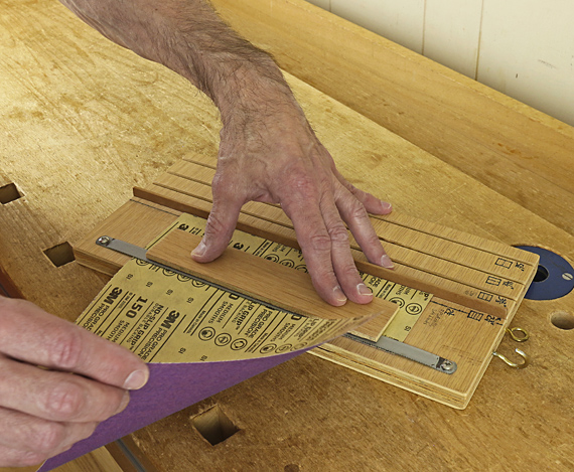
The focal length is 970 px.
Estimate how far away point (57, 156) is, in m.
0.990
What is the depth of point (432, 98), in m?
1.060
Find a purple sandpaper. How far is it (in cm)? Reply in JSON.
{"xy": [168, 397], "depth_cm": 65.3}
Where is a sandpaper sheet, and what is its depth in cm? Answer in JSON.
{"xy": [190, 343], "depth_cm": 72.4}
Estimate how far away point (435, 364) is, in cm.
71.5
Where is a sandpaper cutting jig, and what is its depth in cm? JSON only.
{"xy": [421, 285], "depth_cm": 77.2}
